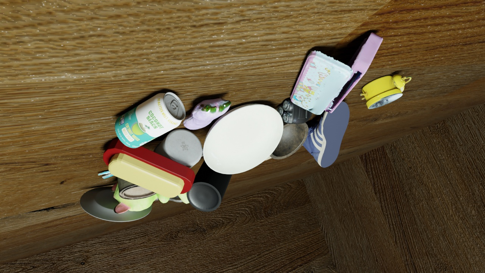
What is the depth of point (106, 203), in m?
0.900
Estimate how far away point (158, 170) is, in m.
0.635
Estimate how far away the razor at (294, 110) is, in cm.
78.9
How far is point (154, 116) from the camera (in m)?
0.491
